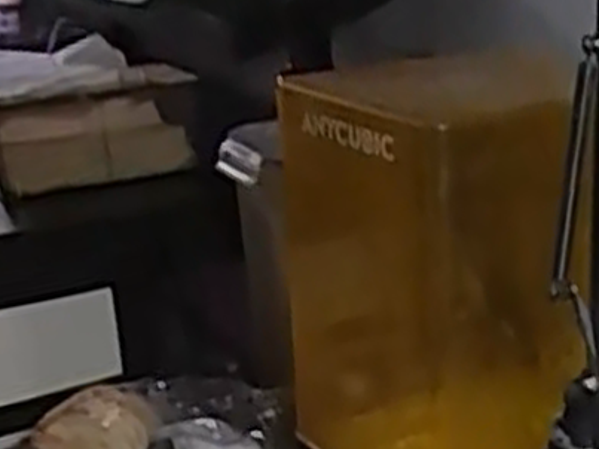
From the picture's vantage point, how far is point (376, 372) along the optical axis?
4.216 feet

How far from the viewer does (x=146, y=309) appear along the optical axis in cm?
124.7

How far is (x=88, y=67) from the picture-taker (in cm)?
117.7

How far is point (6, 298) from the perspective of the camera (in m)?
1.147

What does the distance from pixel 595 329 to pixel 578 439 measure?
71 mm

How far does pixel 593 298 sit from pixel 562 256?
0.106 feet

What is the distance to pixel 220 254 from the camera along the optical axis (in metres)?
1.167

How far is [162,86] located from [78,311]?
0.791 ft

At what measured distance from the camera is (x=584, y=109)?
54.0cm

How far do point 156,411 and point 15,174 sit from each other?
1.139ft

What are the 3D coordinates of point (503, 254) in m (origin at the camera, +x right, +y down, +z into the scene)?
(0.134, 0.020, 0.762)

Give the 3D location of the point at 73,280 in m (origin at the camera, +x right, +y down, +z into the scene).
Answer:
(-0.211, 0.055, 1.169)

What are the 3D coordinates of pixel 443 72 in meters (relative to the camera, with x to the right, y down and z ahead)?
(0.107, -0.113, 0.867)

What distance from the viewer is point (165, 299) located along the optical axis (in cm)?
123.5

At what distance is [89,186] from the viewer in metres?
1.224

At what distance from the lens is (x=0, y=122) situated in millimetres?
1229

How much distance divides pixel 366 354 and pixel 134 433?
37.2 cm
